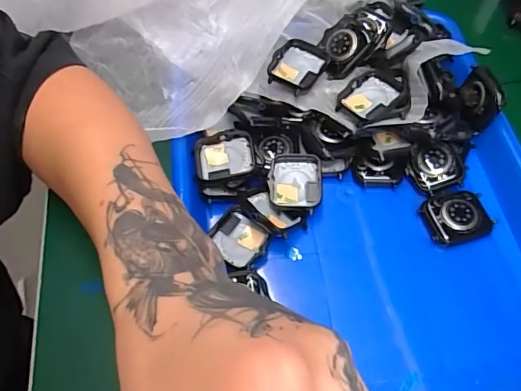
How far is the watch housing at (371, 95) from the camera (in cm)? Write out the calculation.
Opposite edges: (337, 96), (403, 95)
Real size ≈ 4.9 cm
Size in pixels = √((403 − 337)² + (96 − 95)²) = 66 px
Focal length ≈ 450 px
Distance = focal length × real size / size in pixels = 450 × 4.9 / 66 = 33.4 cm
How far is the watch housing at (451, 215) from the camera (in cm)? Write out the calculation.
Opposite edges: (428, 231), (482, 205)
Real size ≈ 4.3 cm
Size in pixels = √((482 − 428)² + (231 − 205)²) = 60 px
Distance = focal length × real size / size in pixels = 450 × 4.3 / 60 = 32.2 cm
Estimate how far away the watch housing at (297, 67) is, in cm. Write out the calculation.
Opposite edges: (273, 55), (319, 75)
Real size ≈ 3.9 cm
Size in pixels = √((319 − 273)² + (75 − 55)²) = 50 px
Distance = focal length × real size / size in pixels = 450 × 3.9 / 50 = 35.1 cm
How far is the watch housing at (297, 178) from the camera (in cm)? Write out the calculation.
Opposite edges: (294, 153), (294, 208)
Real size ≈ 3.9 cm
Size in pixels = 208 − 153 = 55 px
Distance = focal length × real size / size in pixels = 450 × 3.9 / 55 = 31.9 cm
